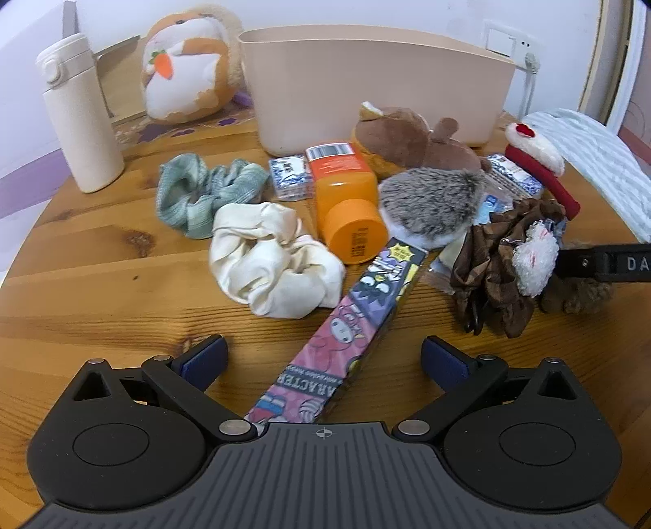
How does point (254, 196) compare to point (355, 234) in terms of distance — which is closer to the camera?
point (355, 234)

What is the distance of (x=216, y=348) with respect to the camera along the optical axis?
0.129 metres

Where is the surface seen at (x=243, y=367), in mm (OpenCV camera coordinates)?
(-42, 53, 150)

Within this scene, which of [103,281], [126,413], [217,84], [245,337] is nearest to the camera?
[126,413]

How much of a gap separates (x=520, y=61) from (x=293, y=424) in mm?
774

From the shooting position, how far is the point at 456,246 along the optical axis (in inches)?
7.02

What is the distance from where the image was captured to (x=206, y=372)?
11.7cm

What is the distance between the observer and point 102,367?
0.076 m

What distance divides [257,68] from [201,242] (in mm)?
147

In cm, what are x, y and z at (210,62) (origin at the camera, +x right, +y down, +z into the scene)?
(-14.2, -25.4, 29.7)

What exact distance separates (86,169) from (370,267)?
0.315 meters

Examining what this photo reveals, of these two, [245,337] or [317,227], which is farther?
[317,227]

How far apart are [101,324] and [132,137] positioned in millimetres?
335

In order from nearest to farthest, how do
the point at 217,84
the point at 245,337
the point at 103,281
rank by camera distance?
1. the point at 245,337
2. the point at 103,281
3. the point at 217,84

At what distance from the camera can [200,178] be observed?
0.216 m

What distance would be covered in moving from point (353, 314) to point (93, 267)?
0.207 m

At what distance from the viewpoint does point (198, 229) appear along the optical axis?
0.663 feet

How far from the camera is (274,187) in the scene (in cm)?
24.9

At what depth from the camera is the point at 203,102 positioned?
1.071ft

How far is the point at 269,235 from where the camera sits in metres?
0.159

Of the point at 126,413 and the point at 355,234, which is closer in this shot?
the point at 126,413

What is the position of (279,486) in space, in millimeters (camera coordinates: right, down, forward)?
(-8, 39, 44)

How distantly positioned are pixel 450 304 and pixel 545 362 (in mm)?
99
